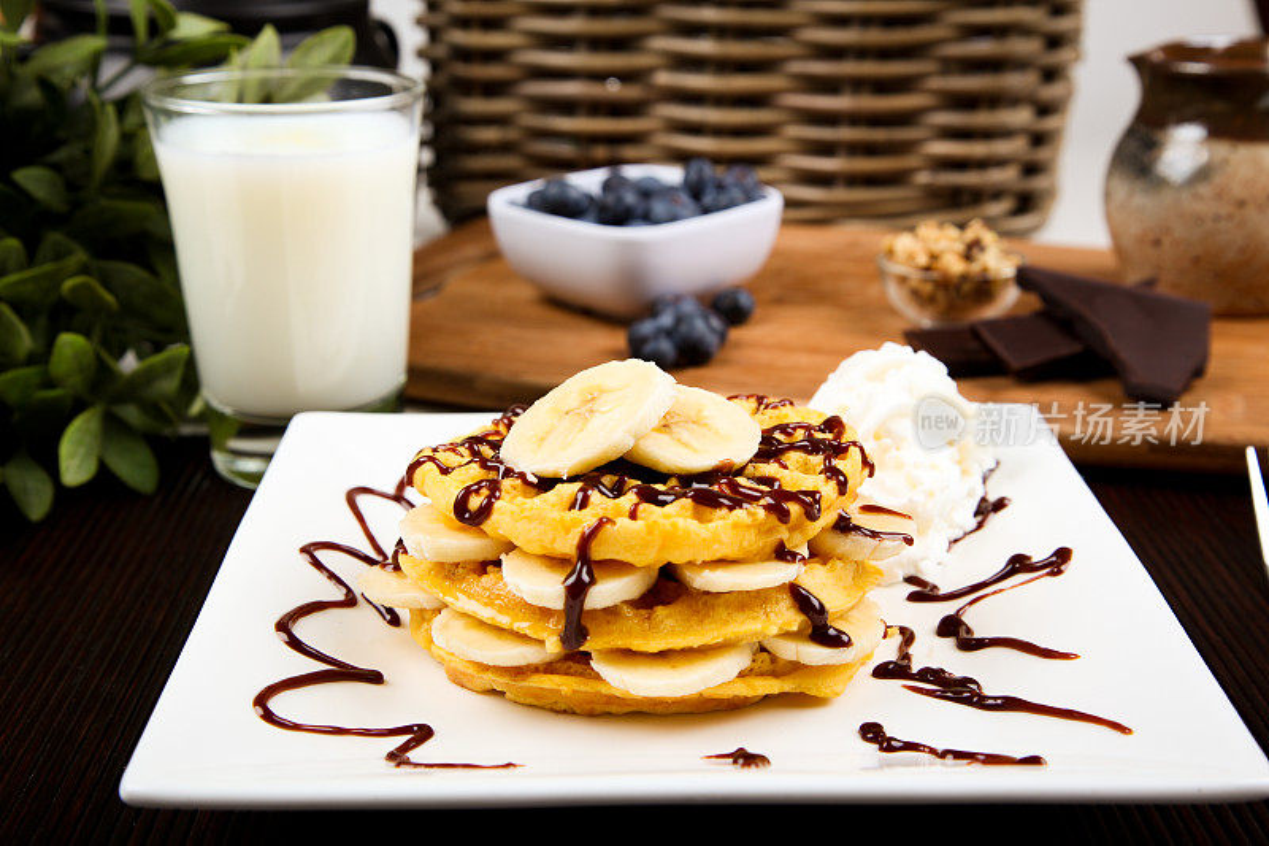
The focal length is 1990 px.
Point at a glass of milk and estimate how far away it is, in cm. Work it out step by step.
Location: (291, 242)
Edge pixels: (262, 473), (287, 70)
Size in the image = sqrt((287 - 262)^2 + (473 - 70)^2) = 404 px
True size: about 12.0 cm
Distance from the camera = focal length * true size / size in the image = 1990 * 12.0 / 404 = 59.1 cm
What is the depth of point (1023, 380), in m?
0.656
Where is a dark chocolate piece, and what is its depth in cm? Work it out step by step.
Location: (1131, 329)
Edge pixels: (1019, 270), (1203, 369)
Size in the image = sqrt((1203 - 1019)^2 + (369 - 270)^2) = 209 px
True size: about 6.8 cm
Distance from the camera = focal length * true size / size in the image = 1990 * 6.8 / 209 = 64.7 cm
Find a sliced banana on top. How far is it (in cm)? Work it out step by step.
Location: (589, 419)
Edge pixels: (506, 462), (673, 376)
Size in the image = sqrt((673 - 506)^2 + (462 - 376)^2) = 188 px
True size: about 4.3 cm
Distance from the camera = focal length * true size / size in the image = 1990 * 4.3 / 188 = 45.5 cm
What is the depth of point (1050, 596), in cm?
48.0
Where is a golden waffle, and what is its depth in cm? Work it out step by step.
Location: (654, 502)
Edge pixels: (432, 502), (860, 483)
Size in the image = sqrt((860 - 432)^2 + (502 - 483)^2) = 428 px
True size: about 9.7 cm
Distance from the camera = focal length * true size / size in the image = 1990 * 9.7 / 428 = 45.1 cm
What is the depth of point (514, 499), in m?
0.451
